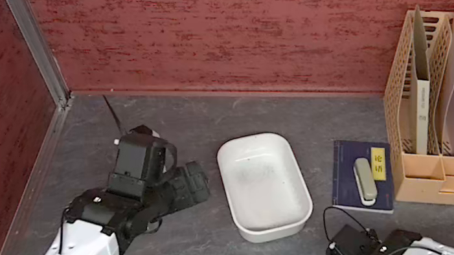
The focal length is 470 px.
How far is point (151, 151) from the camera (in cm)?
63.0
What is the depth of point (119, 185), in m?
0.621
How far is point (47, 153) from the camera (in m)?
1.160
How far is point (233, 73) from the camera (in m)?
1.219
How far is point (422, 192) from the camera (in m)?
0.994
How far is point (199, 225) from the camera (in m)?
0.991
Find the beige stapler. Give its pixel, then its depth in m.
(362, 172), 1.035 m
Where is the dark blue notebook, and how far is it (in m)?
(345, 193), 1.035 m
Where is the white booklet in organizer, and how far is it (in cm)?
(424, 86), 85.8 cm
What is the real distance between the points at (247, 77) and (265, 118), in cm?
12.6
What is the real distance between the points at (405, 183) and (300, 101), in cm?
37.2
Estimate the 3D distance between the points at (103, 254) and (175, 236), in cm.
45.0
